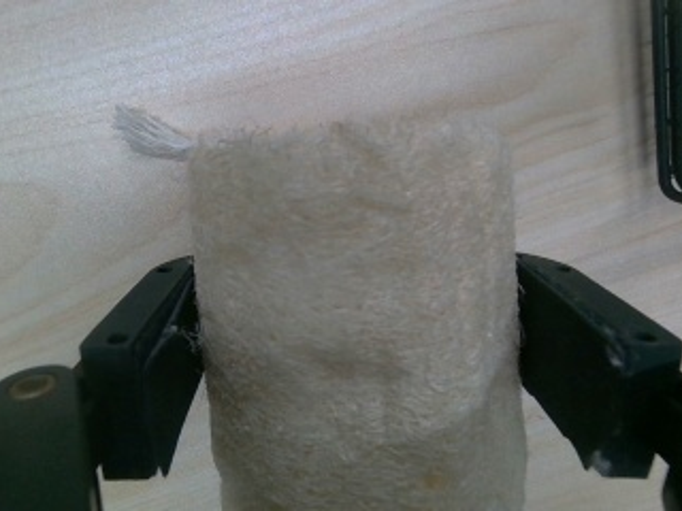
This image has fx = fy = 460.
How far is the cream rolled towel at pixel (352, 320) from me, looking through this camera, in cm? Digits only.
7.2

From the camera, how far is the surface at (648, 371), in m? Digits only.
0.067

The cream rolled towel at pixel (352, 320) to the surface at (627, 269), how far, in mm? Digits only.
107

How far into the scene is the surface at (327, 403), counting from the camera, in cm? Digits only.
7.4

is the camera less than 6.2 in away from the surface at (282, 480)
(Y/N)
Y

